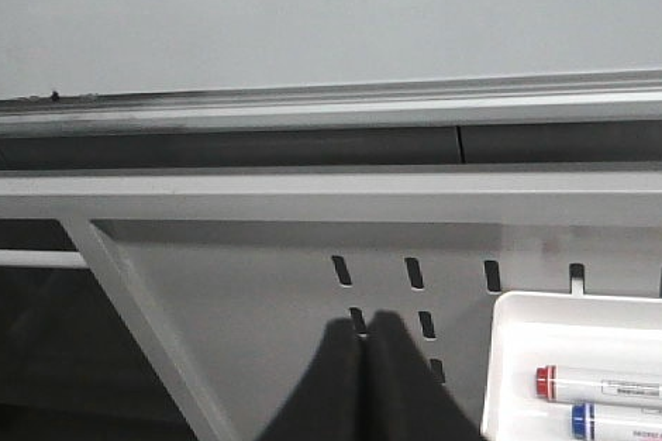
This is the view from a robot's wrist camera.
distance from fingertips to the white tray seen at (648, 328): 25.6 centimetres
